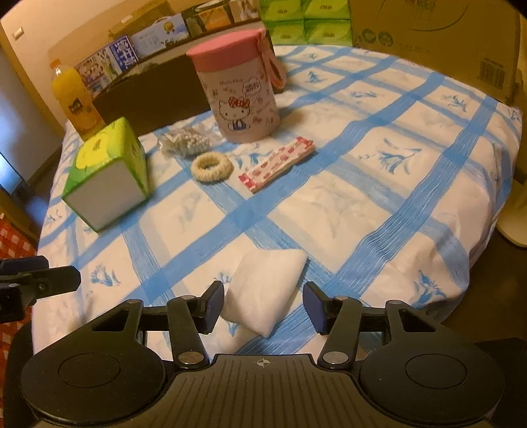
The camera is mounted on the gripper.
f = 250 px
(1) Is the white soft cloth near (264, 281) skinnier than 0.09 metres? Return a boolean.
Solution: true
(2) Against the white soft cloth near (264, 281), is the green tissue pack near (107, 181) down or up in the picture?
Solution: up
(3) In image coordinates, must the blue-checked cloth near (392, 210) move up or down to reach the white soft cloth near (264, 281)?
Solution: down
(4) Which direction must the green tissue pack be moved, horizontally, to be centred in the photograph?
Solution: right
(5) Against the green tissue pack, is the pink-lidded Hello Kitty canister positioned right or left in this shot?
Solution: right
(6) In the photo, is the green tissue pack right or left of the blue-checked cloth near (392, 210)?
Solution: left
